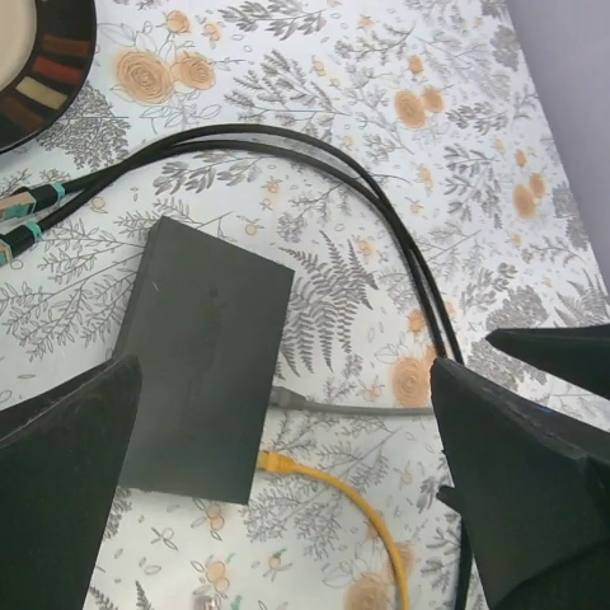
**Would the dark grey switch box at <203, 323> make it through a 5 cm-wide passage? Return a boolean.**
False

**How long do you think the dark grey switch box at <203, 323> is?**
~15.6 cm

**Estimate the camera's range to the dark grey switch box at <203, 323>.**
~30.9 cm

